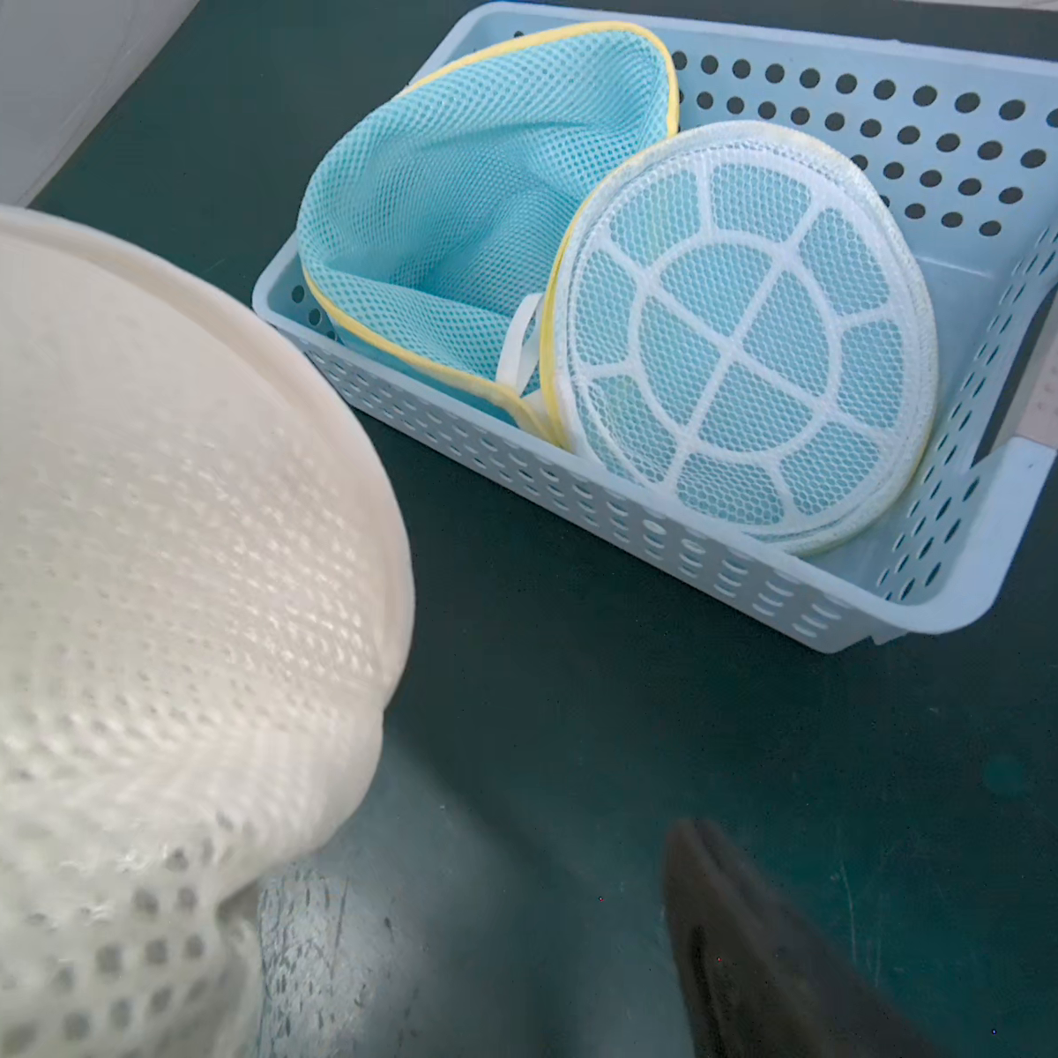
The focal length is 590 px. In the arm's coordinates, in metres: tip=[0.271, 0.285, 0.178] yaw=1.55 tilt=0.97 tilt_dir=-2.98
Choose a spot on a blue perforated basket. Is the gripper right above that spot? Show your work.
Blue perforated basket: at (1010, 156)
Going straight down, the gripper lands at: (556, 851)
Gap right in the image ≈ 0.218 m
Gap up in the image ≈ 0.247 m
Image right, in the arm's axes = (cos(yaw), sin(yaw)) = (cos(1.55), sin(1.55)) = (0.021, 1.000)
Image up, in the arm's axes = (-sin(yaw), cos(yaw)) = (-1.000, 0.021)
Move = gap right × image right + gap up × image up = 0.218 × (0.021, 1.000) + 0.247 × (-1.000, 0.021) = (-0.242, 0.223) m
Target = tip + move = (0.271, 0.285) + (-0.242, 0.223) = (0.029, 0.508) m
Length of the move = √((-0.242)² + 0.223²) = 0.329 m
Lined up (within 0.02 m)? 0.329 ≥ 0.02, so no
